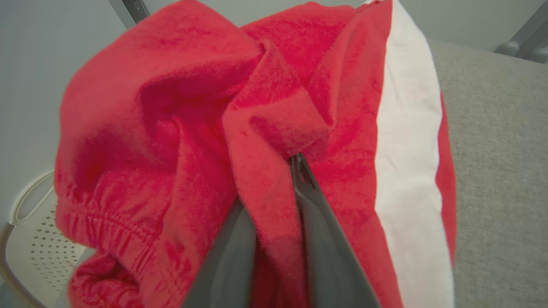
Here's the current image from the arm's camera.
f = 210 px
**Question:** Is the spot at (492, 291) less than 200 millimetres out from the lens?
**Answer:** yes

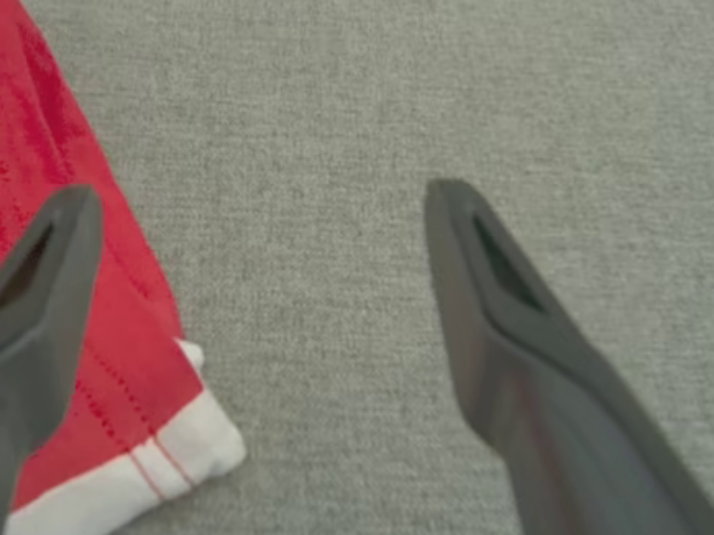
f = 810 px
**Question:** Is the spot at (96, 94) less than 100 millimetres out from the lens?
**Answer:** no

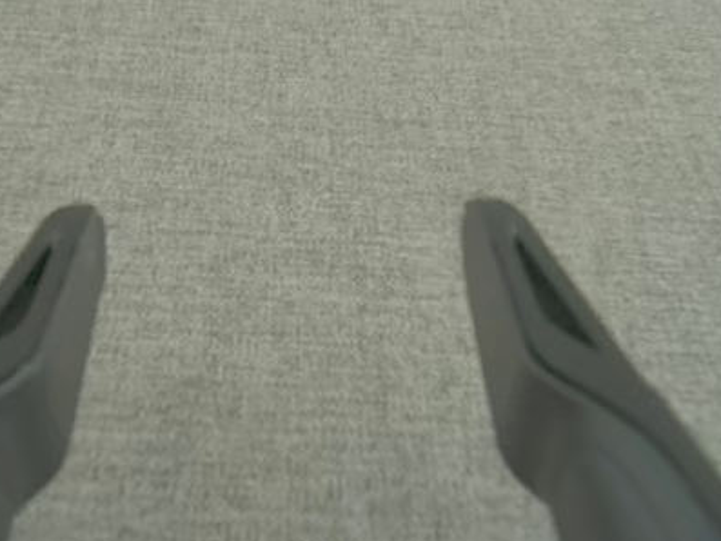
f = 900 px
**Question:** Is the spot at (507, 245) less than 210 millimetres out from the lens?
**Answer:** yes

